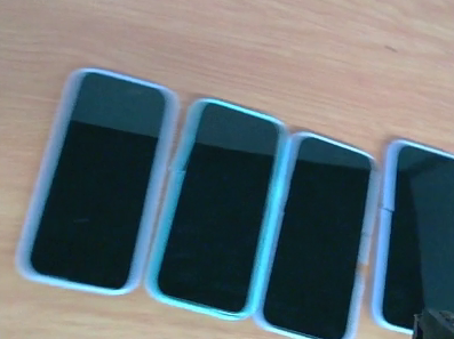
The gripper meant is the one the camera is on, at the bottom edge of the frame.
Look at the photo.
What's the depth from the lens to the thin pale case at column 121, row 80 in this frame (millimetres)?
Close to 329 mm.
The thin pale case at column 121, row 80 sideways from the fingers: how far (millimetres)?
Estimate: 63 mm left.
